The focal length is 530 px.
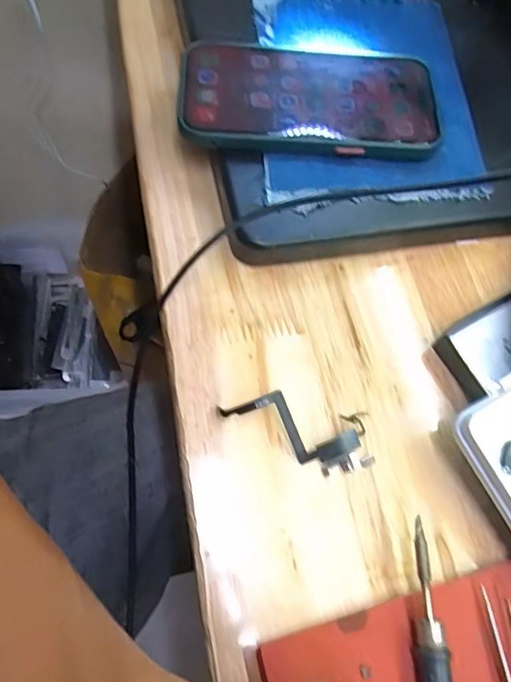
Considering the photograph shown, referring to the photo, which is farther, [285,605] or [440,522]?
[440,522]

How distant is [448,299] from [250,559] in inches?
6.91

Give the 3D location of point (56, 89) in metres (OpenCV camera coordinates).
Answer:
(-0.296, -0.375, 0.784)

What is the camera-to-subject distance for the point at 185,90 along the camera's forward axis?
0.967 ft

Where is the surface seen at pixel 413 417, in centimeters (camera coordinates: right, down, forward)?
(8.0, 3.9, 26.6)

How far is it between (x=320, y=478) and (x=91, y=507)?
22.9 centimetres

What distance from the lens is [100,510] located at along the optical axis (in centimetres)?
40.4

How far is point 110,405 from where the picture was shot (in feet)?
1.432

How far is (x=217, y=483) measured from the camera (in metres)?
0.244

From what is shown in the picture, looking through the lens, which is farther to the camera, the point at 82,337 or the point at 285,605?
the point at 82,337

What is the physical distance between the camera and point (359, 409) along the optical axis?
264mm

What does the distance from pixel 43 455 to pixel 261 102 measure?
0.993 ft

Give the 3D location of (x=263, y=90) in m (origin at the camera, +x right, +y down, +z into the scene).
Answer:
(0.005, -0.143, 0.299)

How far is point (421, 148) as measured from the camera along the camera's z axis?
0.954 feet

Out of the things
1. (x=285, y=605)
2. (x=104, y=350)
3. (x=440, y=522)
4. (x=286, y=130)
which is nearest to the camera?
(x=285, y=605)

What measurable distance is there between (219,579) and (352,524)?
0.065 metres

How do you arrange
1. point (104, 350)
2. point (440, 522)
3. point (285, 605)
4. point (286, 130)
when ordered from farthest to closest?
point (104, 350) → point (286, 130) → point (440, 522) → point (285, 605)

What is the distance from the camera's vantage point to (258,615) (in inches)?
8.79

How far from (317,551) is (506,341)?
0.497 ft

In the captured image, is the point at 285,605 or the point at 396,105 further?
the point at 396,105

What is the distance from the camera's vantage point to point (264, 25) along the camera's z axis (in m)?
0.330

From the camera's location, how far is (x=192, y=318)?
0.904 feet

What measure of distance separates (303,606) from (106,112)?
2.758ft
